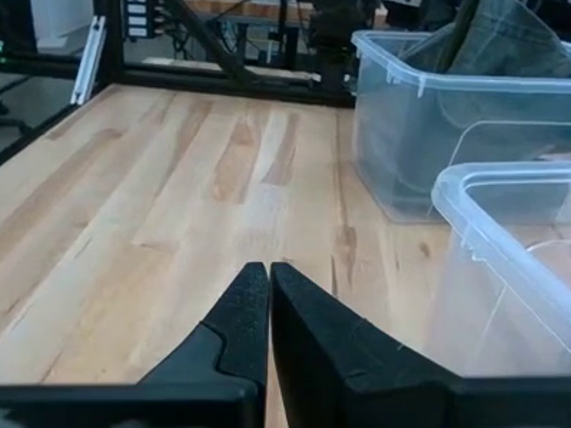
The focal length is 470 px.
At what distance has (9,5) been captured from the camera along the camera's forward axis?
0.72m

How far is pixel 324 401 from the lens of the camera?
6.7cm

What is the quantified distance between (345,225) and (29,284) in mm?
285

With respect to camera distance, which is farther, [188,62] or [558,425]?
[188,62]

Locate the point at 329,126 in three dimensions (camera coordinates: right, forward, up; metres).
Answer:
(0.062, 0.682, 0.126)

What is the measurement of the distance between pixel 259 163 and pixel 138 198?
15.8 centimetres

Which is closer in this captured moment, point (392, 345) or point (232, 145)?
point (392, 345)

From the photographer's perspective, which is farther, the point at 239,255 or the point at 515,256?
the point at 239,255

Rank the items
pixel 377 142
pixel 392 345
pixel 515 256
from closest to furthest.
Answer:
1. pixel 392 345
2. pixel 515 256
3. pixel 377 142

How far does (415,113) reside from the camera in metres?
0.41

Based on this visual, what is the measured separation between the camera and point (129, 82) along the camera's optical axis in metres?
0.76

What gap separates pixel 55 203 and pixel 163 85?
1.279 ft

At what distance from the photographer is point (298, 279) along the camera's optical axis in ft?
0.31

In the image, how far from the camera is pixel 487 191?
0.773ft

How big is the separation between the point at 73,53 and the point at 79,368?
0.70 m

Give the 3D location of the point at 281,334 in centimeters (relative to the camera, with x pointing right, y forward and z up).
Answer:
(-0.1, 9.0, -2.3)

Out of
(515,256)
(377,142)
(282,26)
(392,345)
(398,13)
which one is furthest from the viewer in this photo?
(282,26)

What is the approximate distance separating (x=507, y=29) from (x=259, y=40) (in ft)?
5.09

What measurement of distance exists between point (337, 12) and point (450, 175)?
51.8 centimetres

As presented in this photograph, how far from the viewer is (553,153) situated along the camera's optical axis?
0.46 m

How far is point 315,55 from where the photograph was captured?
0.75 metres

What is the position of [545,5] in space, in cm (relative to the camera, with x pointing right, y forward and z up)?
(241.2, 458.9, 195.4)

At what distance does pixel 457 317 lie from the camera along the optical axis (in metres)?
0.26
